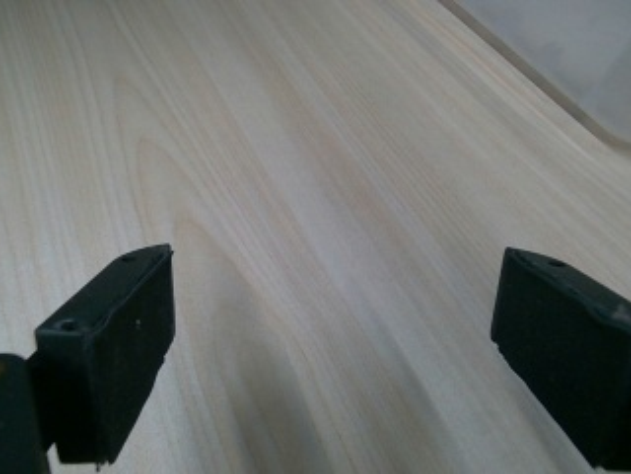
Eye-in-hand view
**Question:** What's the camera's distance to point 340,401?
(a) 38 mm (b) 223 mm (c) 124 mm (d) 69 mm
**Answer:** c

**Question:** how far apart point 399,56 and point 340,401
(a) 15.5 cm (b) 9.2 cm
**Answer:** a

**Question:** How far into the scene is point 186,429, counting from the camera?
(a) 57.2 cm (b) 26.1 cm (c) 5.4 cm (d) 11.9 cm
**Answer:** d

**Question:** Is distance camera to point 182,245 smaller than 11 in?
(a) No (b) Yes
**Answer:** b

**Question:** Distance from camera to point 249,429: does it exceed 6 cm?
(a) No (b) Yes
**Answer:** b

